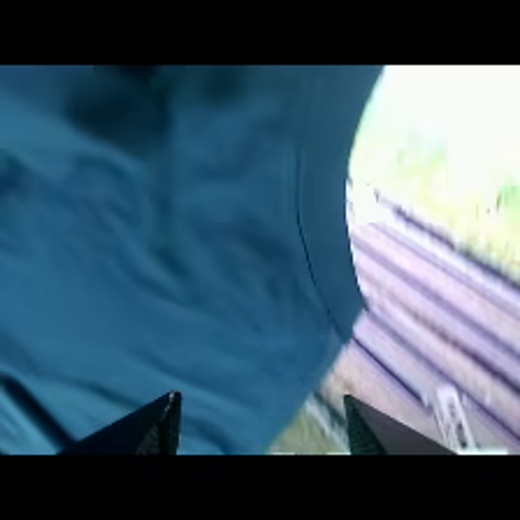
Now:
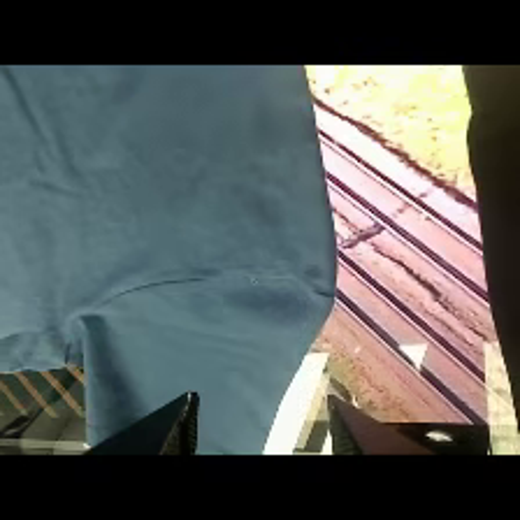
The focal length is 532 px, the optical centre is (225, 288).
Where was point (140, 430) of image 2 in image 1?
on the gripper
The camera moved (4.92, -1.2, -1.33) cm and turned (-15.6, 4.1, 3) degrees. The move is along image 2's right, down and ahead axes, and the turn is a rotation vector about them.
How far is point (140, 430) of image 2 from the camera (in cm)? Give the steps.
In image 1: it moves with the camera, so can't triangulate
Depth by eye ≈ 15.3 cm
